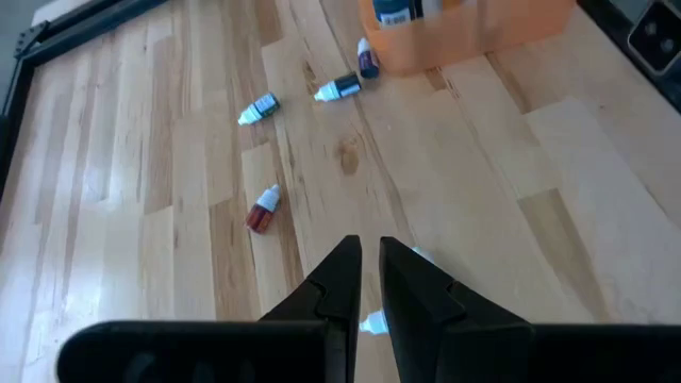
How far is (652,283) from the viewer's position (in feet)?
0.714

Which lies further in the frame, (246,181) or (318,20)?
(318,20)

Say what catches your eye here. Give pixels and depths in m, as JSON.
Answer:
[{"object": "pale bottle", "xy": [375, 321], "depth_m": 0.247}]

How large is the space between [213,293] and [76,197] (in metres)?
0.251

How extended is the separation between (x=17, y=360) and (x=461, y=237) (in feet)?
1.467

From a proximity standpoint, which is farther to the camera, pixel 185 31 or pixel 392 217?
pixel 185 31

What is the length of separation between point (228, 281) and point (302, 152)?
14.0 centimetres

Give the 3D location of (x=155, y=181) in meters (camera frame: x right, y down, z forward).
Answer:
(-0.212, -0.016, 0.388)

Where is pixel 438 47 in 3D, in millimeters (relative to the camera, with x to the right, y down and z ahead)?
(87, -133, 310)

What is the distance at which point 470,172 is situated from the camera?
283 millimetres

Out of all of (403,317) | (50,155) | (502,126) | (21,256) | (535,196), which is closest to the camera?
(403,317)

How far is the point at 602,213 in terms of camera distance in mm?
242

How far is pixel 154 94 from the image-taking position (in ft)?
1.488

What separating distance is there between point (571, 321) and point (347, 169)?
0.204 meters

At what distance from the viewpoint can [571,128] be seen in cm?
27.3

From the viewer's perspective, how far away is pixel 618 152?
0.835ft

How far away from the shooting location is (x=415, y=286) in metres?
0.073

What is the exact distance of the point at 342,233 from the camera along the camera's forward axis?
29.6 centimetres
